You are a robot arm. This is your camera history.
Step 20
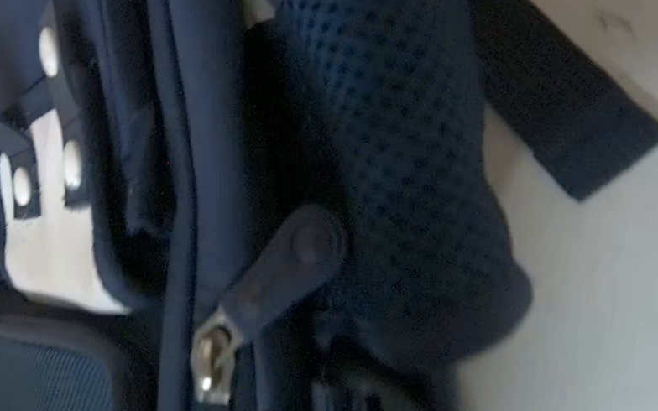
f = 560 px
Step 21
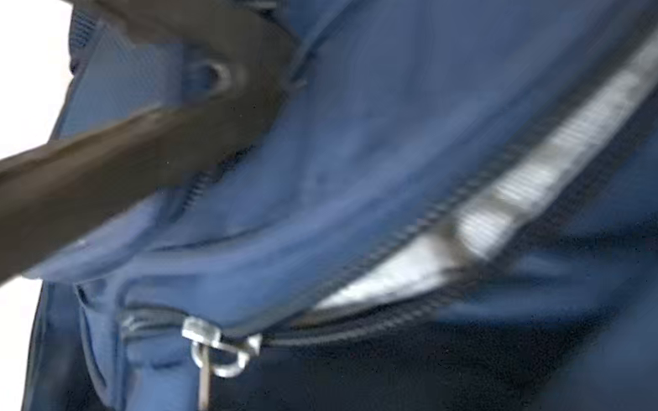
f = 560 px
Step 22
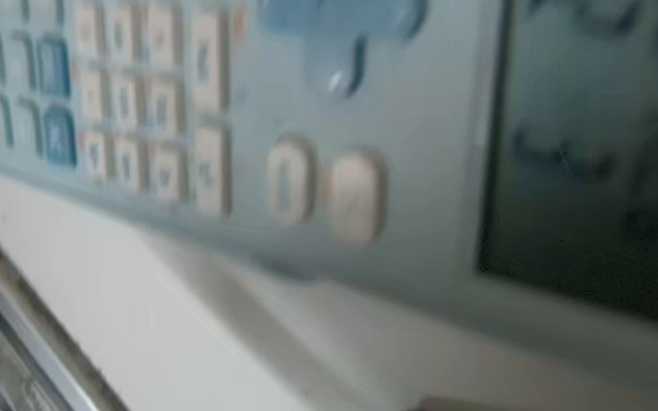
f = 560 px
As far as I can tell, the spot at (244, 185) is 9.3 cm from the camera.
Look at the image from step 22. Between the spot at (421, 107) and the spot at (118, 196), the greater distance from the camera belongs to the spot at (118, 196).
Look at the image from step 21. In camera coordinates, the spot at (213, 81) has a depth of 11.3 cm.
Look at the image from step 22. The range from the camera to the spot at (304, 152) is 8.6 cm.
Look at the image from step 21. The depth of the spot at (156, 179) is 10.0 cm.
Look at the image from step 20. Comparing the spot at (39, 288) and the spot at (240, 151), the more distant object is the spot at (39, 288).
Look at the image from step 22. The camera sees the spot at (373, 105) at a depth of 8.0 cm.
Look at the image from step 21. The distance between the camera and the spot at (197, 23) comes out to 9.9 cm.
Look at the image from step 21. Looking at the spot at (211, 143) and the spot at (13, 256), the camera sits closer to the spot at (13, 256).
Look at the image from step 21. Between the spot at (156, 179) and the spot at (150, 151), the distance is 0.5 cm.
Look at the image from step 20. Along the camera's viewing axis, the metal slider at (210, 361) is 11.6 cm out.
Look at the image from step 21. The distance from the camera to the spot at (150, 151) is 9.8 cm.
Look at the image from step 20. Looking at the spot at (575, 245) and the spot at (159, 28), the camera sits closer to the spot at (159, 28).
